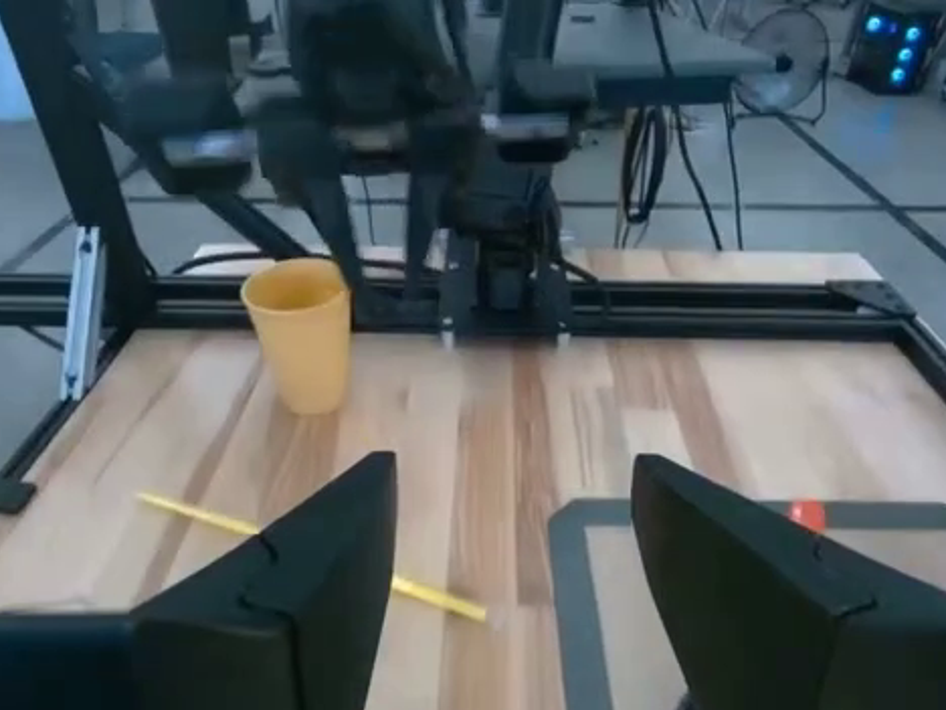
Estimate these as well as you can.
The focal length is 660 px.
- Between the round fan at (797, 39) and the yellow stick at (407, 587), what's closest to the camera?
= yellow stick
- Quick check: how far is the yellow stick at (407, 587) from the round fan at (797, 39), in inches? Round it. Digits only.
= 175
